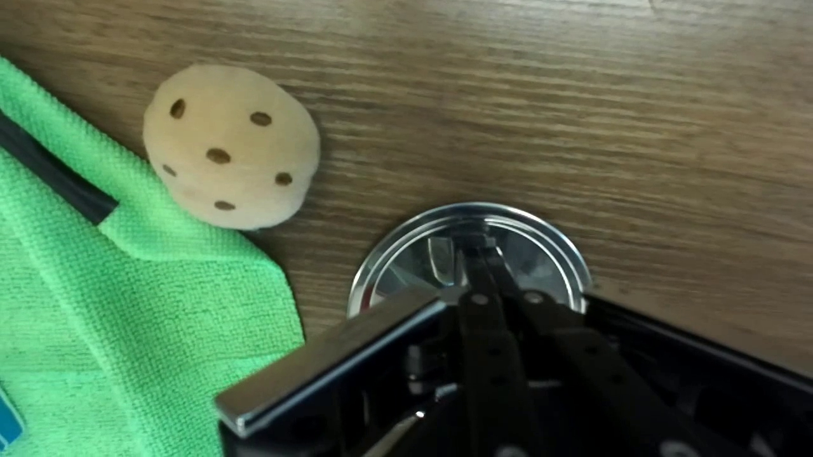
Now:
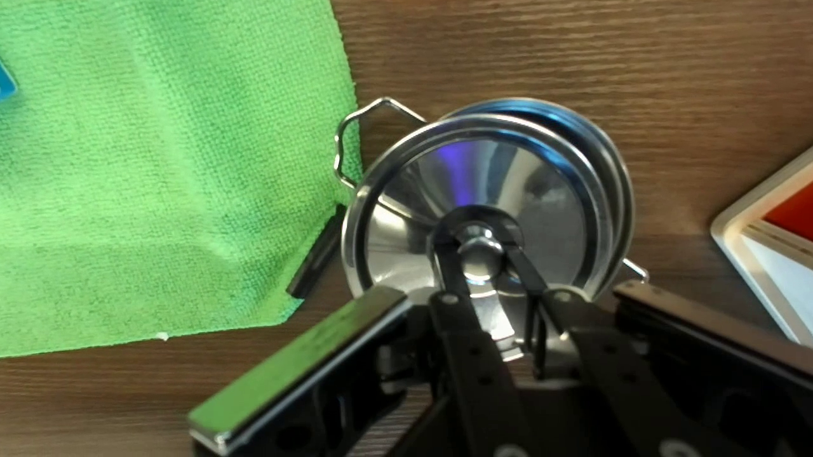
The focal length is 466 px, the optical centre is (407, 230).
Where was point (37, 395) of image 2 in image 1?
out of view
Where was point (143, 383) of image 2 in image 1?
out of view
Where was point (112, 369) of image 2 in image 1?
out of view
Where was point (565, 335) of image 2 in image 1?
on the gripper
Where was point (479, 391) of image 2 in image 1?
on the gripper
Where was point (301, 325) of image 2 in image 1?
out of view
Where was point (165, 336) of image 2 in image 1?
out of view
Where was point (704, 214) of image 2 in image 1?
out of view
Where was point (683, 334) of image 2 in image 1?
on the gripper
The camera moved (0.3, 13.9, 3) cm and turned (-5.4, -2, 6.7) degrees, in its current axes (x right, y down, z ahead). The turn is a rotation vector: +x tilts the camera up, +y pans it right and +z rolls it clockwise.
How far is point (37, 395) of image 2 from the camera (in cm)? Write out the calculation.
In image 1: out of view, so can't triangulate
Depth by eye ≈ 25.1 cm
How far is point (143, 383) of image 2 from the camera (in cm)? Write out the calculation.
In image 1: out of view, so can't triangulate
Depth by eye ≈ 24.8 cm
